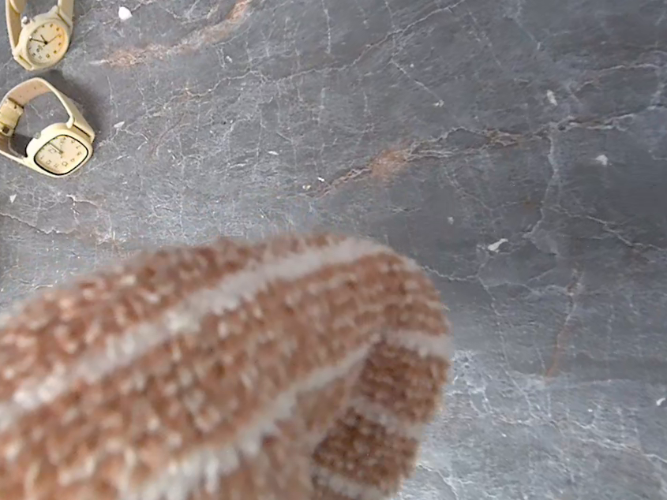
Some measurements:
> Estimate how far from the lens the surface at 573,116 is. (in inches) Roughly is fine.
10 in
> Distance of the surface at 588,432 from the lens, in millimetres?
243 mm
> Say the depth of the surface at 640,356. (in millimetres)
243 mm
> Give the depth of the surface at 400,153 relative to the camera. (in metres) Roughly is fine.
0.27 m
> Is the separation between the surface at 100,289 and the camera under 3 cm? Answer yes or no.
No
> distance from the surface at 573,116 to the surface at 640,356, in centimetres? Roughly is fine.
9 cm
